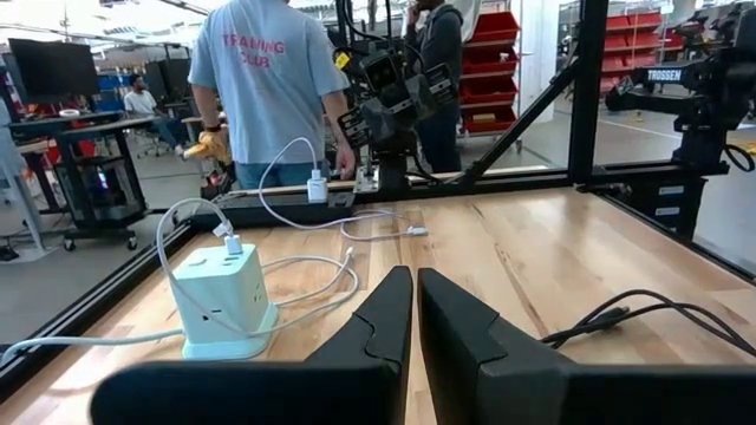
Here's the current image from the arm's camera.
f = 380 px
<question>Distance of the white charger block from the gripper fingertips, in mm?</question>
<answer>The gap from the gripper tips to the white charger block is around 277 millimetres.</answer>
